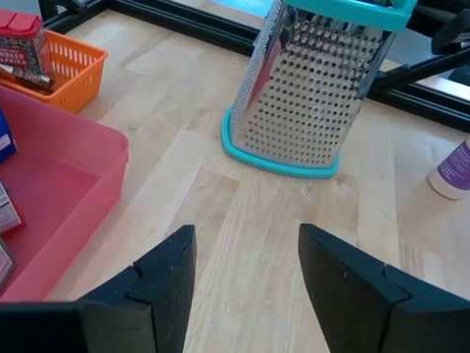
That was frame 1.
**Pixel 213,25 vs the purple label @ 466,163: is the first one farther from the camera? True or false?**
true

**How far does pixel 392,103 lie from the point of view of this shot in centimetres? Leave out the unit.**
55.2

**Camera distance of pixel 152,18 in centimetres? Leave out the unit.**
56.0

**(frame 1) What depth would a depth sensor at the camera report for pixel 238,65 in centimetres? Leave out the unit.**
53.4

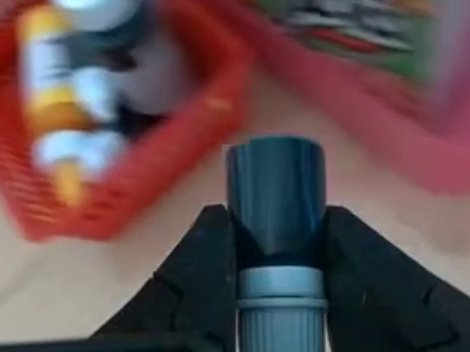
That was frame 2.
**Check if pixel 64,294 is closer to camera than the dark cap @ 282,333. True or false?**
false

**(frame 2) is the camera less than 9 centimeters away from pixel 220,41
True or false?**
false

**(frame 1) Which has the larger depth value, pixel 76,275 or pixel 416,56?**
pixel 416,56

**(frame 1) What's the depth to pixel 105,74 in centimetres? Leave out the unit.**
44.0

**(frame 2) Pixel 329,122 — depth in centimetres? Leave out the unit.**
26.1

